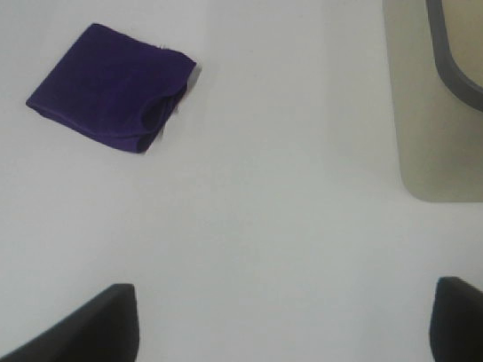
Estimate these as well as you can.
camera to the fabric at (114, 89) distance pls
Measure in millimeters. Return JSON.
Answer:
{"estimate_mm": 542}
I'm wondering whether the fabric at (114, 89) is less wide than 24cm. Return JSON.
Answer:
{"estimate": true}
